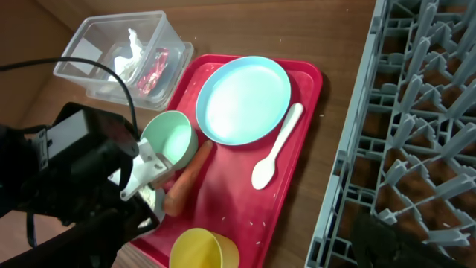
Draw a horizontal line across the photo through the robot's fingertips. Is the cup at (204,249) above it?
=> no
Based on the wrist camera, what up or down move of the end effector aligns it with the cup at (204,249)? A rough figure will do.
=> 22 cm down
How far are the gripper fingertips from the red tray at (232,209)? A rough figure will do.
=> 30 cm
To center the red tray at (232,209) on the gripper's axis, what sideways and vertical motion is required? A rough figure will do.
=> 1 cm left, 20 cm down
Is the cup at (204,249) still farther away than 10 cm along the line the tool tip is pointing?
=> yes
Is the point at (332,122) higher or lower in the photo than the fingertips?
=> higher
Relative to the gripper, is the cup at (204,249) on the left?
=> yes
